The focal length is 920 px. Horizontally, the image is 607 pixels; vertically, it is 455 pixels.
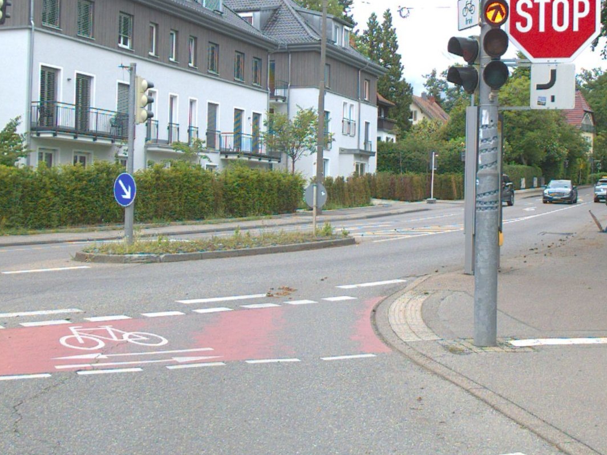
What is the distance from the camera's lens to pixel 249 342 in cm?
889

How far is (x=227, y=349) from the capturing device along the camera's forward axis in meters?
8.66

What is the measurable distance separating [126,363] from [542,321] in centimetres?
480

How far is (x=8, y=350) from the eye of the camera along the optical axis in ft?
27.3

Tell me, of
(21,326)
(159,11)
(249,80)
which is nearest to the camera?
(21,326)

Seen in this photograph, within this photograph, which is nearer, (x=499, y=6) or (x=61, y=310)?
(x=499, y=6)

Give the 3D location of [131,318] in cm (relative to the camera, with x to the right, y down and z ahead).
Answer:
(-191, 96, 1037)

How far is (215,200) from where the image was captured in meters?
35.2

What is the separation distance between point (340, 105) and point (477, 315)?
5259 centimetres

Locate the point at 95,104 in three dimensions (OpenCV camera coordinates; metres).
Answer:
(-8.78, -4.98, 39.02)

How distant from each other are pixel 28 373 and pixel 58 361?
1.61 ft

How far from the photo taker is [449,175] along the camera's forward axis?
63.2 meters

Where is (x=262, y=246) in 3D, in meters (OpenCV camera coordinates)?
(-0.85, 0.37, 19.29)

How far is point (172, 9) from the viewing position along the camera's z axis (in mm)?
43135

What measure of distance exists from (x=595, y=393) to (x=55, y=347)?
4.72 meters

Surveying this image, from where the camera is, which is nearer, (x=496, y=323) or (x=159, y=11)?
(x=496, y=323)

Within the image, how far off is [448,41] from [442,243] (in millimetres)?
14148

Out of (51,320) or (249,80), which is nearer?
(51,320)

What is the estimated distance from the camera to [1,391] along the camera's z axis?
679cm

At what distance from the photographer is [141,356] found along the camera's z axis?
8139 mm

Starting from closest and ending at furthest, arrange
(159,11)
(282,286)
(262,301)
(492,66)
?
(492,66) < (262,301) < (282,286) < (159,11)

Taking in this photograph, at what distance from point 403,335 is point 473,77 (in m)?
2.65

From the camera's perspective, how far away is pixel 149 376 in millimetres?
7391
